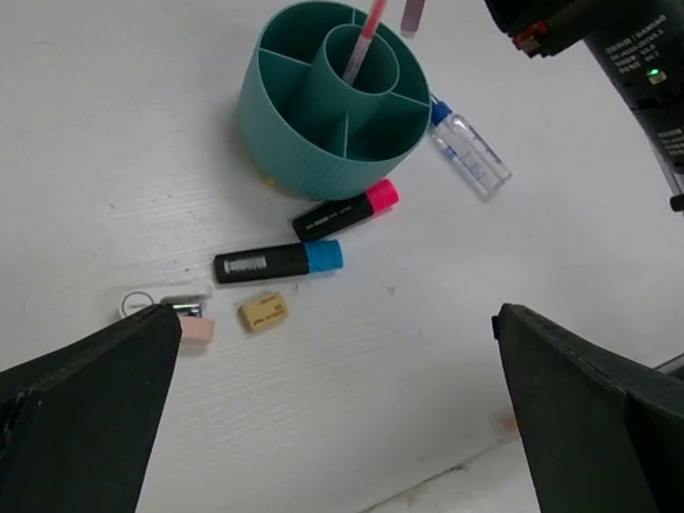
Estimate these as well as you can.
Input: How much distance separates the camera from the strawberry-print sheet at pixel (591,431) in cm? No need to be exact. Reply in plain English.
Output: I can't tell, because I don't see any strawberry-print sheet.
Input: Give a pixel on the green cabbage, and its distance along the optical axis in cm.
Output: I don't see a green cabbage.
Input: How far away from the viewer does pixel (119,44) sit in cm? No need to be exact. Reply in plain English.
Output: That's 45 centimeters.
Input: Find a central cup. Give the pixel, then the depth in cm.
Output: (326,93), 40 centimeters
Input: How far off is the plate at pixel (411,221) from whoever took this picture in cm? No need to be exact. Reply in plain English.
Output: This photo doesn't show any plate.
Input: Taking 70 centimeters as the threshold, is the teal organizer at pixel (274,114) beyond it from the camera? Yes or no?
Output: No.
